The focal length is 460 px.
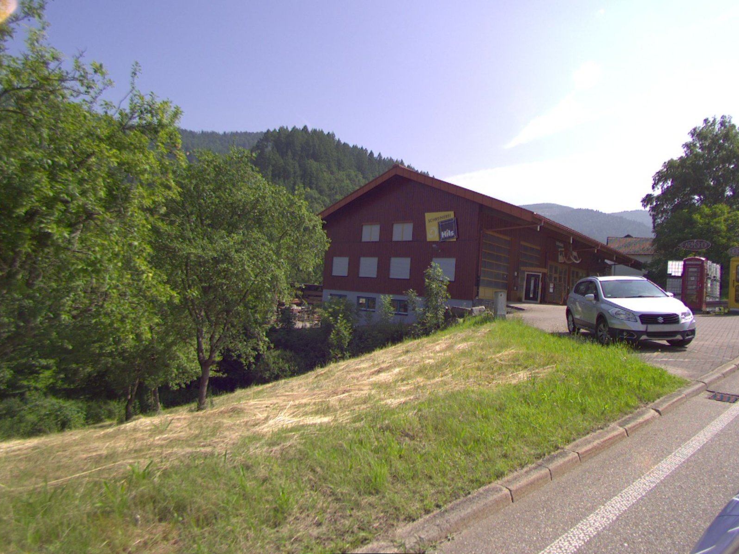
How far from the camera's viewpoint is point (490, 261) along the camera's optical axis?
103 ft

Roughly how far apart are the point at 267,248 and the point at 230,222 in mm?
1146

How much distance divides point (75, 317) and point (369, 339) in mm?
19484

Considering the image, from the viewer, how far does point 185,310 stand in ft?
32.9

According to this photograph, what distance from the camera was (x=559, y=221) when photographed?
2884 cm

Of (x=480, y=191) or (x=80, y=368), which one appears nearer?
(x=80, y=368)

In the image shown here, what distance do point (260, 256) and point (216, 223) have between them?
2.05 meters

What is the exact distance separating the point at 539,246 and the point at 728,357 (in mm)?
30660

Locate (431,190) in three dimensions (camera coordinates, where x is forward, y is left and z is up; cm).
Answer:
(3191, -433, 580)

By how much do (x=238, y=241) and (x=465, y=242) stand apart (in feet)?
68.7

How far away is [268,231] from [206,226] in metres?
2.13

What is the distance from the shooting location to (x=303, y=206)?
13703mm

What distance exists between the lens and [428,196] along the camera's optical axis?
32047 millimetres

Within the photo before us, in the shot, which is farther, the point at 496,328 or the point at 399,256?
the point at 399,256

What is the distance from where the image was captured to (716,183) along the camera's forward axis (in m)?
54.6

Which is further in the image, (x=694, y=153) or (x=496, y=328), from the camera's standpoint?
(x=694, y=153)

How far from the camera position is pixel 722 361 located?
787 cm

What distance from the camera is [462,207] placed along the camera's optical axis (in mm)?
30137

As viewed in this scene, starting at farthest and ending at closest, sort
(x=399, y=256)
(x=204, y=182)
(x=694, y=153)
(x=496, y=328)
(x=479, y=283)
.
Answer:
1. (x=694, y=153)
2. (x=399, y=256)
3. (x=479, y=283)
4. (x=496, y=328)
5. (x=204, y=182)

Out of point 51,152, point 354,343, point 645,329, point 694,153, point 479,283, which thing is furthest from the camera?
point 694,153

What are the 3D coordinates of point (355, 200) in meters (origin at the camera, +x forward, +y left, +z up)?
(35.92, 1.08, 5.80)

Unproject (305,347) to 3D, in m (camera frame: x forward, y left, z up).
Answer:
(29.15, 4.00, -4.30)

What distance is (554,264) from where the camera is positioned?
39657 millimetres
